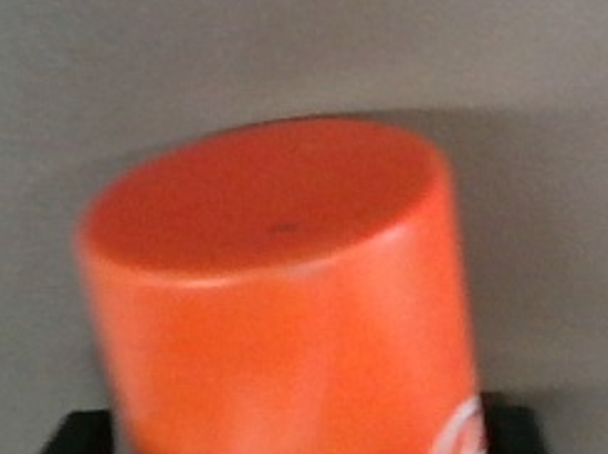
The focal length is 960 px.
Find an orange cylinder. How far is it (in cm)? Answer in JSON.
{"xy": [275, 292], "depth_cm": 10.1}
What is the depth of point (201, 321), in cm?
10.3
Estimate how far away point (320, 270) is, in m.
0.102
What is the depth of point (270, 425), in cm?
10.6
